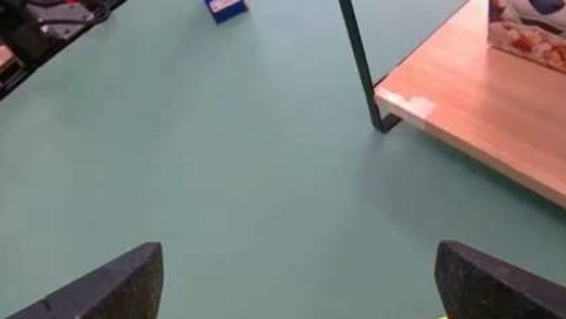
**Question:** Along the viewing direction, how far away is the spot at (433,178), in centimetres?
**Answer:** Approximately 32.2 cm.

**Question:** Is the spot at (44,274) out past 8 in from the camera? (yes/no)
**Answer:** Yes

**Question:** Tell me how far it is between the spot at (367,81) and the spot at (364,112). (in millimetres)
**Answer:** My estimate is 62 mm.

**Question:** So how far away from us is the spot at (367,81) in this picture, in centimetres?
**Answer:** It's 31.9 cm away.

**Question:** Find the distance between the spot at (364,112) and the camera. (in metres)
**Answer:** It's about 0.378 m away.

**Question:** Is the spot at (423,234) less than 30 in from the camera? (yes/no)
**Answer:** Yes

